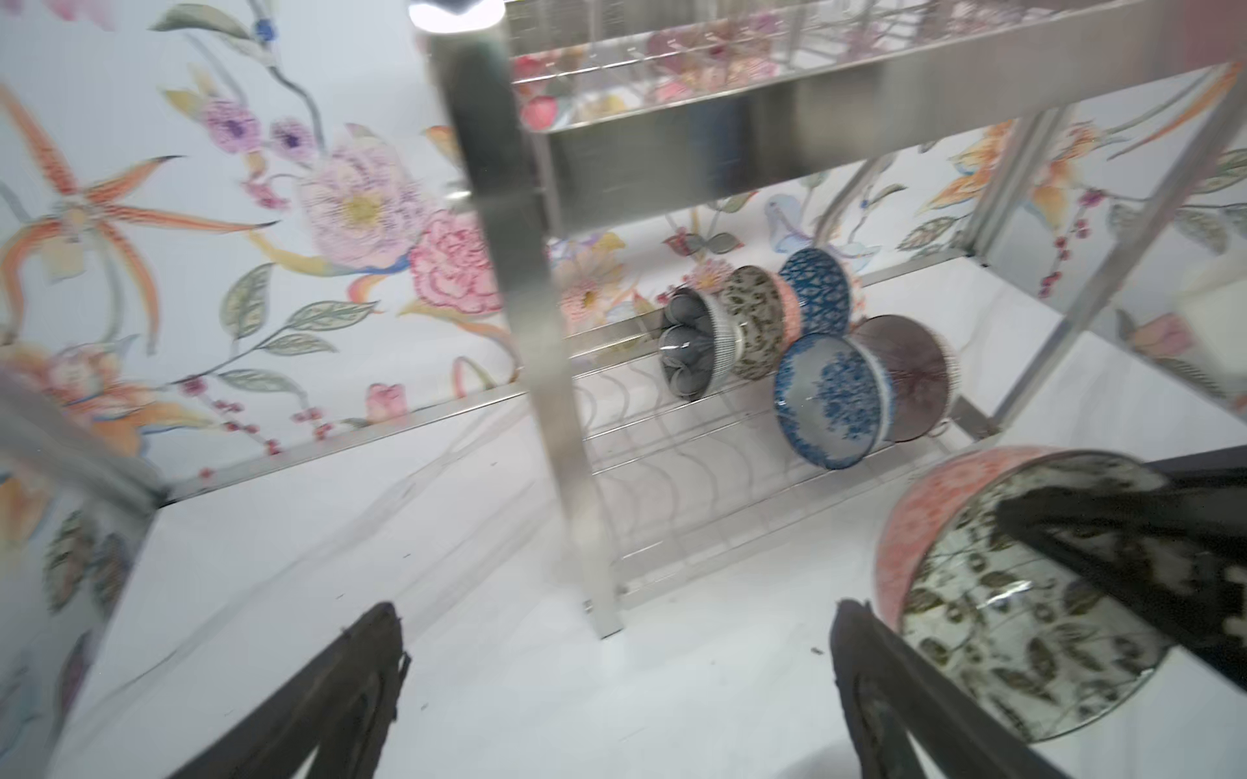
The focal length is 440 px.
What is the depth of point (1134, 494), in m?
0.17
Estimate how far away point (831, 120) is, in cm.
14.4
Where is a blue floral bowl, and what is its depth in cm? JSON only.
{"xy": [833, 385], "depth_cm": 43.4}
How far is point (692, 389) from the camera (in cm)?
49.0
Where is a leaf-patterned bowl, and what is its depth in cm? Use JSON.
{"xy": [1041, 647], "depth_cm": 18.9}
